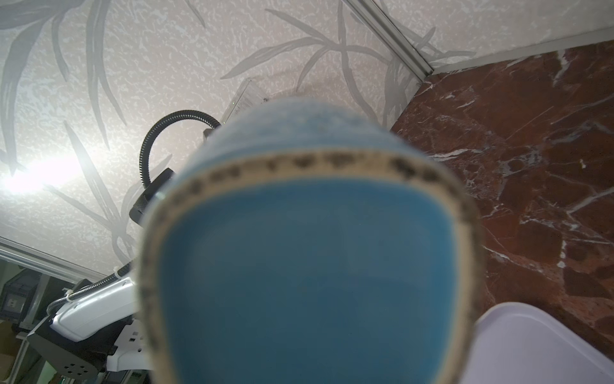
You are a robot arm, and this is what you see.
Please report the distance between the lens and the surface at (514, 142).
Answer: 0.313m
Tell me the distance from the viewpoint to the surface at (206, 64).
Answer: 0.547m
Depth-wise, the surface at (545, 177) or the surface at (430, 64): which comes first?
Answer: the surface at (545, 177)
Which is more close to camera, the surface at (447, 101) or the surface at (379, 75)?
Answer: the surface at (447, 101)
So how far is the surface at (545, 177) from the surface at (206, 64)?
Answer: 0.670m
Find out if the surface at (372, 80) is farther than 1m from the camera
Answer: no
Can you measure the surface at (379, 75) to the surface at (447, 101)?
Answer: 0.221m
